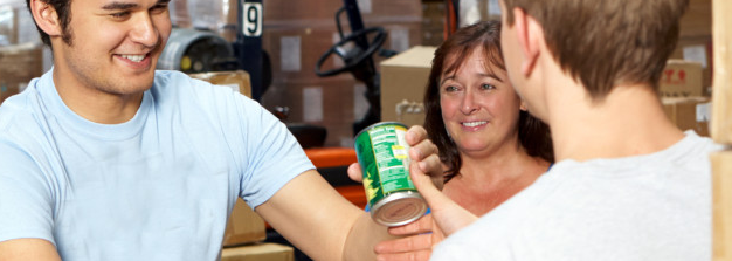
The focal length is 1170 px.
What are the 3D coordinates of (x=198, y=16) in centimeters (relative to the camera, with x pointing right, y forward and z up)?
(-83, 579, 56)

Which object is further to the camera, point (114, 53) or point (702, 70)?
point (702, 70)

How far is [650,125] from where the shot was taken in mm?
1309

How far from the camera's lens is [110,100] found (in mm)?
2119

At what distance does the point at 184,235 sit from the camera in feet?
6.95

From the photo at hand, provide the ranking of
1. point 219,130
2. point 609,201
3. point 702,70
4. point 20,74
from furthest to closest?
1. point 20,74
2. point 702,70
3. point 219,130
4. point 609,201

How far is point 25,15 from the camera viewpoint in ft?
19.5

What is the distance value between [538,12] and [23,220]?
0.97m

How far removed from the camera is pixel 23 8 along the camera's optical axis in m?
5.91

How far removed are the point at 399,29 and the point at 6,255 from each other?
441 cm

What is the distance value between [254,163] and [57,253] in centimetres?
48

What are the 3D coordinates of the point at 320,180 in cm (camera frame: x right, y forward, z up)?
(-9, 228, -10)

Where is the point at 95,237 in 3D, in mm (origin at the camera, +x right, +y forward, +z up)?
(-474, 2038, -187)

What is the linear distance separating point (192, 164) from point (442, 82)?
0.82 metres

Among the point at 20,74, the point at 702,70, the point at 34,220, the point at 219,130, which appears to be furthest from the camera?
the point at 20,74

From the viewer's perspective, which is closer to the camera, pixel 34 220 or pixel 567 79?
pixel 567 79

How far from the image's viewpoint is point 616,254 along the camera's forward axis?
1.19 metres

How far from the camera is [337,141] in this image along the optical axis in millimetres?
5962

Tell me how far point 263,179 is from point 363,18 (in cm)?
385

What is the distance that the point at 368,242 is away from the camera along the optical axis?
2.07m

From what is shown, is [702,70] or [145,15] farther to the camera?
[702,70]

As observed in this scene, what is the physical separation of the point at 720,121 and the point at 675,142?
0.65ft

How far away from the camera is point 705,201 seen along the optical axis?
126cm
